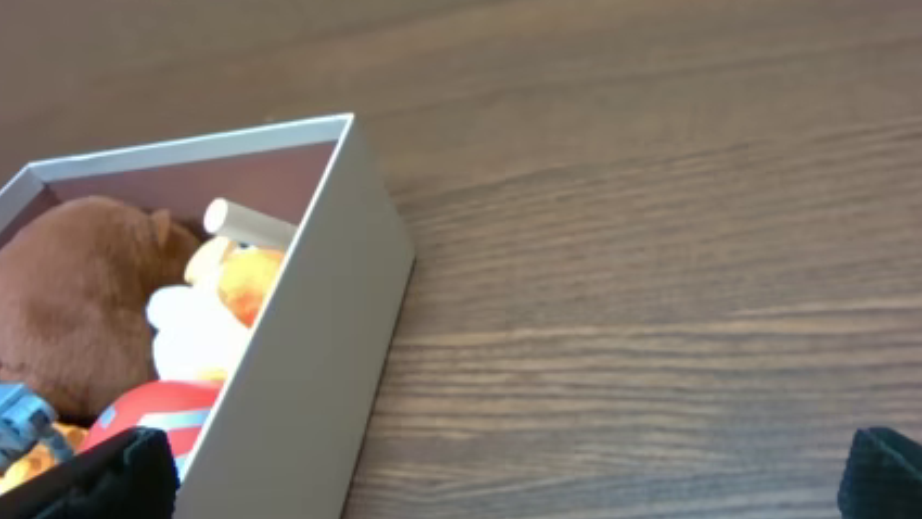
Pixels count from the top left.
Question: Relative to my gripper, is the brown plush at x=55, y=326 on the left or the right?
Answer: left

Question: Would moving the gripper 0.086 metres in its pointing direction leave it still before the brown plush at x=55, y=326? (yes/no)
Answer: yes

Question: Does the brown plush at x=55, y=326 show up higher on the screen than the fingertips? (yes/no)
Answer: yes

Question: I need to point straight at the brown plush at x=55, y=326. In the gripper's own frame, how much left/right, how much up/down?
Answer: 0.191 metres left, then 0.097 metres down

